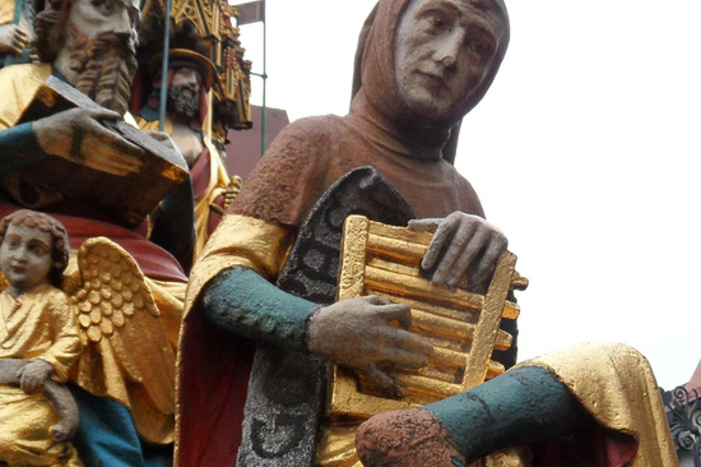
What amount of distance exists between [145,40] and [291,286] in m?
5.05

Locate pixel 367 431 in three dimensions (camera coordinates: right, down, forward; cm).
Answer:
(3, 32, 187)

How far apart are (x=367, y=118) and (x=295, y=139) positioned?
23 cm

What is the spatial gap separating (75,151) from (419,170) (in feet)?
6.02

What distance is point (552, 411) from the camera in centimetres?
206

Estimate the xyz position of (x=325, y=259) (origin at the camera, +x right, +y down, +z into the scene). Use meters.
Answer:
(-0.05, 0.05, 2.40)

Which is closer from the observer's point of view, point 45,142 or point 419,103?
point 419,103

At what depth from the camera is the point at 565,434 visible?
2.12m

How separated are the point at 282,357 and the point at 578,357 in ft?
1.92

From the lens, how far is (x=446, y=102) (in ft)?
8.44

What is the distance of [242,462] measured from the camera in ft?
7.33

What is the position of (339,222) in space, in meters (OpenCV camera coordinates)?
(-0.02, -0.02, 2.40)

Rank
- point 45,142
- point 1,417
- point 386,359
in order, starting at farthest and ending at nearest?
1. point 45,142
2. point 1,417
3. point 386,359

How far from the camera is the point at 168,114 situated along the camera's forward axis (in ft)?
24.1

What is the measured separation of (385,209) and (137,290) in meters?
1.40

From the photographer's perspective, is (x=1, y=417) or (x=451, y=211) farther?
(x=1, y=417)

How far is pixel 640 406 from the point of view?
210 cm

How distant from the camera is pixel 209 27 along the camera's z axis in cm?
761

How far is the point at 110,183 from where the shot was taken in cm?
422

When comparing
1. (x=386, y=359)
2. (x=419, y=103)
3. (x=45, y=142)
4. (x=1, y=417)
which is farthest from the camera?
(x=45, y=142)

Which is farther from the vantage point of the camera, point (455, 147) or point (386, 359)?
point (455, 147)

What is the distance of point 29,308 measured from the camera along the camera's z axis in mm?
3437

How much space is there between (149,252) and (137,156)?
36cm
